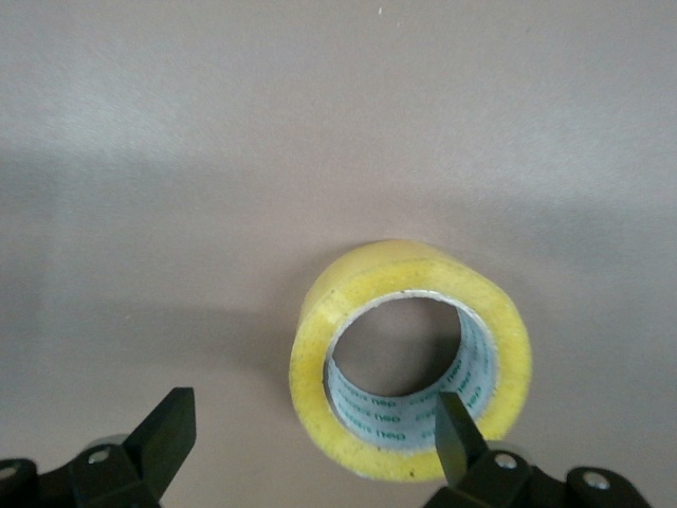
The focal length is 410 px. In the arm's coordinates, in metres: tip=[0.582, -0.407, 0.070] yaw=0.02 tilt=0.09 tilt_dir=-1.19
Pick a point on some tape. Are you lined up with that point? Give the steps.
Tape: at (379, 436)
Where the gripper would land: (317, 389)
Gap right in the image ~ 0.028 m
Gap up in the image ~ -0.032 m
Image right, in the arm's axes = (cos(yaw), sin(yaw)) = (cos(0.02), sin(0.02)) = (1.000, 0.020)
Image up, in the arm's axes = (-sin(yaw), cos(yaw)) = (-0.020, 1.000)
Move = gap right * image right + gap up * image up = 0.028 * (1.000, 0.020) + (-0.032) * (-0.020, 1.000) = (0.029, -0.031) m
Goal = tip + move = (0.582, -0.407) + (0.029, -0.031) = (0.611, -0.438) m
Length of the move = sqrt(0.029**2 + (-0.031)**2) = 0.042 m
Lined up (within 0.02 m)? 0.042 >= 0.02, so no
